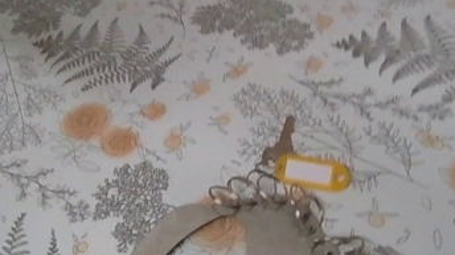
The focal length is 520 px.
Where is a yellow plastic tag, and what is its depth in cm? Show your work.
Position in the image: (318, 173)
Endpoints: (275, 166), (349, 179)
Size in the image = sqrt((349 - 275)^2 + (179 - 166)^2) = 75 px
True size: about 4.9 cm
Distance from the camera = focal length * true size / size in the image = 520 * 4.9 / 75 = 34.0 cm
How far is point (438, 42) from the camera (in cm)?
41.8
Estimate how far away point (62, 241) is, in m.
0.35
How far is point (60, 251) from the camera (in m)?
0.34
